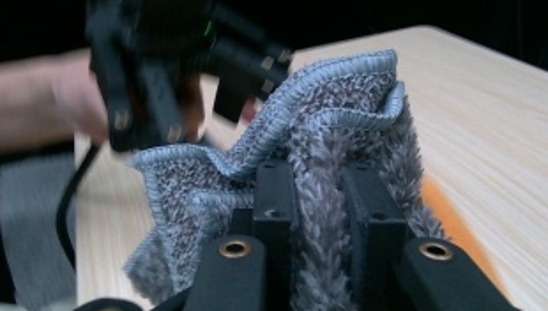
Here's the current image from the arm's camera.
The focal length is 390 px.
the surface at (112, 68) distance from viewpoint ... 17.5 centimeters
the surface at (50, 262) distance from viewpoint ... 116.4 centimeters
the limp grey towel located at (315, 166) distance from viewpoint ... 8.7 centimeters
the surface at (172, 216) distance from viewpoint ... 9.5 centimeters
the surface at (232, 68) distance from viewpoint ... 20.7 centimeters
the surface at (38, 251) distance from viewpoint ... 120.4 centimeters
